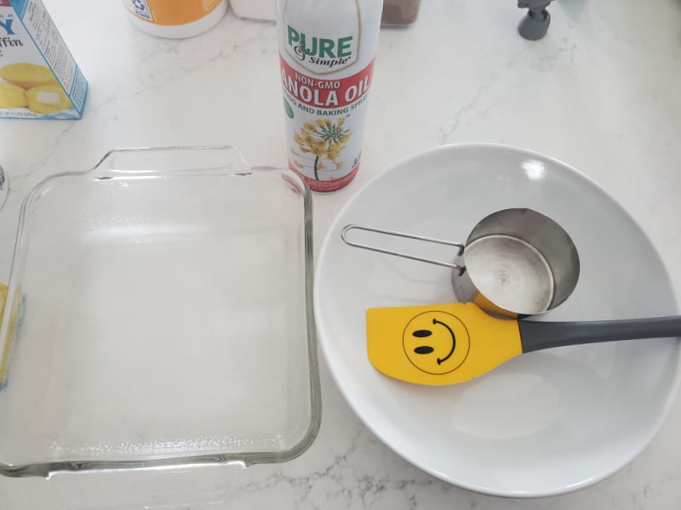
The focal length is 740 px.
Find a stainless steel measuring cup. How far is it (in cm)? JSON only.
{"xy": [504, 261], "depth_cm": 52.7}
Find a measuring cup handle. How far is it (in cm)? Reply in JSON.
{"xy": [401, 253], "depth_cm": 50.2}
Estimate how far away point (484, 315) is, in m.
0.490
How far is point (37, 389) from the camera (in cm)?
51.1
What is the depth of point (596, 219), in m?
0.524
